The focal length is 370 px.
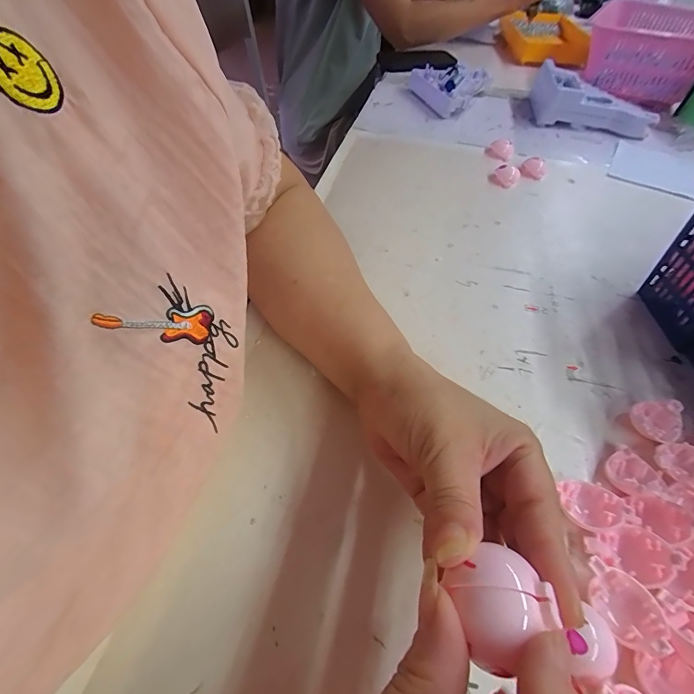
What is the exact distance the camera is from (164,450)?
195 mm

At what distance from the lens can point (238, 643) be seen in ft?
0.579

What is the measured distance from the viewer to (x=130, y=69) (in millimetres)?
151

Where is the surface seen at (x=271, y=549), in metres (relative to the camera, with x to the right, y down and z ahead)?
(-0.041, 0.112, 0.202)

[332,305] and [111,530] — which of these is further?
[332,305]

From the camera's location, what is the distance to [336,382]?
0.780 feet

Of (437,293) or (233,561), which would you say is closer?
(233,561)

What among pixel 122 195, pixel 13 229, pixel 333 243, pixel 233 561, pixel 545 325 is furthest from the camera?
pixel 545 325

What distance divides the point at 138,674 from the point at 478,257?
0.382 metres

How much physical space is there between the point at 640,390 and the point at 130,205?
1.151 feet

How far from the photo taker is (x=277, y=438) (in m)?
0.240

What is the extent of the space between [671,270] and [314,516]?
352mm

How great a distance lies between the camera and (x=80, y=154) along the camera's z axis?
5.72 inches

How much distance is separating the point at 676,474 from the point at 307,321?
9.72 inches

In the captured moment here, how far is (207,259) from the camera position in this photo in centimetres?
20.4

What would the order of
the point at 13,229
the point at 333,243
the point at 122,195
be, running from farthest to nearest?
the point at 333,243 → the point at 122,195 → the point at 13,229

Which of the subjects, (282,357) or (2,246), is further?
(282,357)

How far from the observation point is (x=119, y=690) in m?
0.164

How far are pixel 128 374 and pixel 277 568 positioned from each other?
127mm

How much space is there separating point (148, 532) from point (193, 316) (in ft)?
0.363

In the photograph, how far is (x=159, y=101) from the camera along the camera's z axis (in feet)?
0.527

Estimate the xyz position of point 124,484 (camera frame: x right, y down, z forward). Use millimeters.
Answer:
(-112, 69, 184)

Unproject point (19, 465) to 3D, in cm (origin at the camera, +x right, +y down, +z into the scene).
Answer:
(-14.0, 5.1, 15.7)
